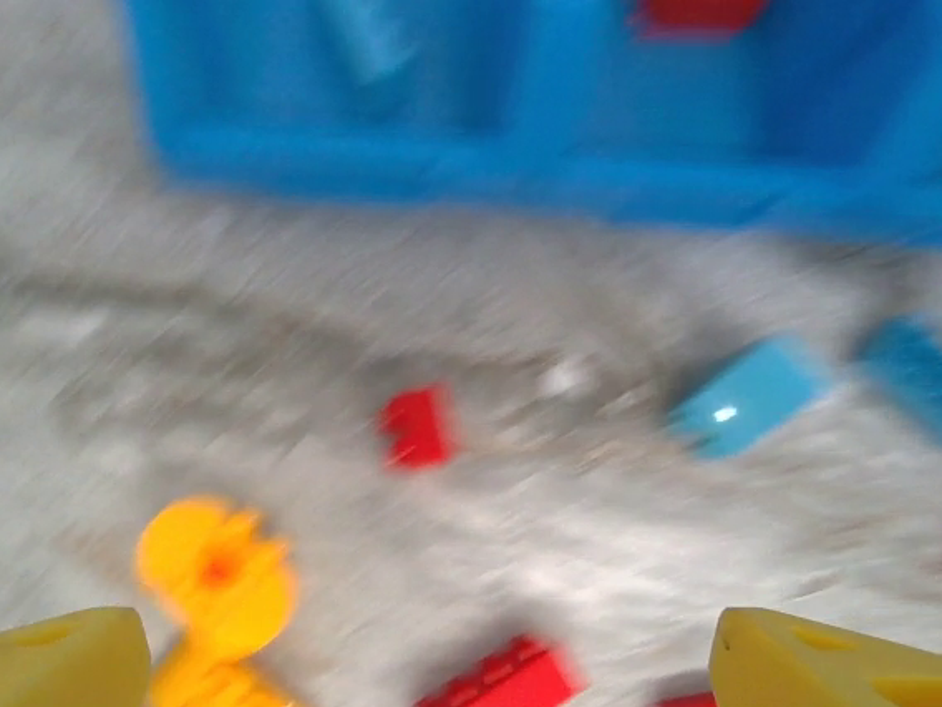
<question>Of the short blue brick at (773, 380) and the red frame lego at (523, 681), which one is closer to the gripper's fingertips?</question>
<answer>The red frame lego.</answer>
<question>To get to the red frame lego at (523, 681), must the blue bin at (800, 123) move right or left in the picture?</question>
<answer>Left.</answer>
<question>To place the blue bin at (800, 123) at the short blue brick at (773, 380), would a person move it down or up in the picture?</question>
<answer>Down.</answer>
